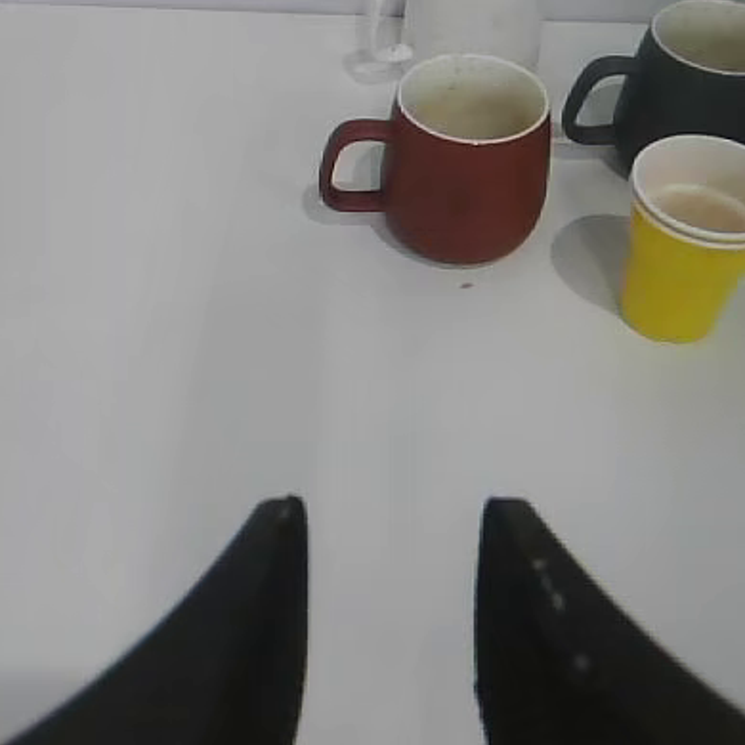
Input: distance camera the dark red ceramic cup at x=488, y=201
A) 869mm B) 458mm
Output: B) 458mm
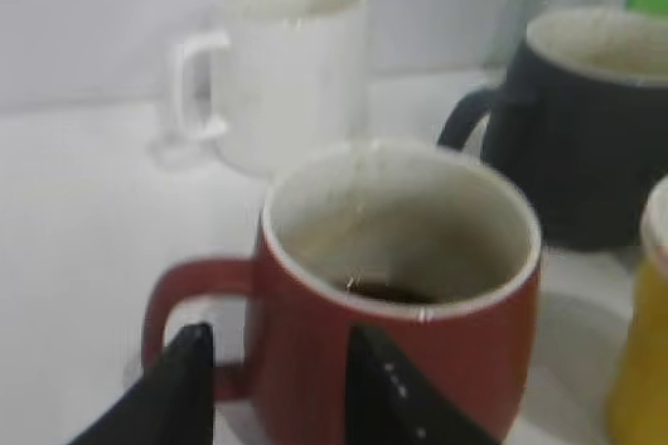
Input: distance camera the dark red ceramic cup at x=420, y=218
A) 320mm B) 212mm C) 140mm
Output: B) 212mm
